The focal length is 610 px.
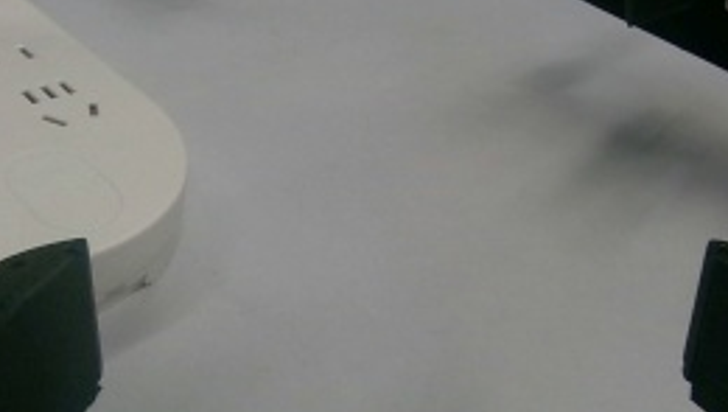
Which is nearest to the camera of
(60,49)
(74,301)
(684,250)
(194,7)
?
(74,301)

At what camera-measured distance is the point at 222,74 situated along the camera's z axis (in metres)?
0.289

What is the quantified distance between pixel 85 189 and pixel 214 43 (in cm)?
16.7

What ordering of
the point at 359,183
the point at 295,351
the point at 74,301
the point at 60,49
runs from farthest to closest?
the point at 359,183
the point at 60,49
the point at 295,351
the point at 74,301

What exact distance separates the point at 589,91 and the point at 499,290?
241 mm

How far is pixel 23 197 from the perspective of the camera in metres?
0.154

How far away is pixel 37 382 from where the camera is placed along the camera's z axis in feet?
0.230

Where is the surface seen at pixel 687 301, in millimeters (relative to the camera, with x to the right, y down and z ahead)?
(140, 41, 268)

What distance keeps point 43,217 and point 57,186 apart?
13 millimetres

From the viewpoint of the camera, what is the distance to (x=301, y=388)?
0.173 metres

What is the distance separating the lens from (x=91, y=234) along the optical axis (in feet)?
0.499

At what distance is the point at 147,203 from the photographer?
167mm

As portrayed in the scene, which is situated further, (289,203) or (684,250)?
(684,250)

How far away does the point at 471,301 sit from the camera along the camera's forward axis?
0.223 metres

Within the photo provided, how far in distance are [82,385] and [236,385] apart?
91mm

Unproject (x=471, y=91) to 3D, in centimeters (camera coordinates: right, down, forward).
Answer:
(6.3, -6.8, 36.3)

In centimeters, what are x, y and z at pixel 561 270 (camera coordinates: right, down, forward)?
(8.2, 2.7, 25.6)

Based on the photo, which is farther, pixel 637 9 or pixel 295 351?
pixel 637 9

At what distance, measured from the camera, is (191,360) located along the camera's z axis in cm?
16.8

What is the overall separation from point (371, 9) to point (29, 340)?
37.6 centimetres

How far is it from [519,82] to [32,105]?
0.297 m

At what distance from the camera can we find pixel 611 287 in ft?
0.847

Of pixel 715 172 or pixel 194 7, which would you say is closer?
pixel 194 7
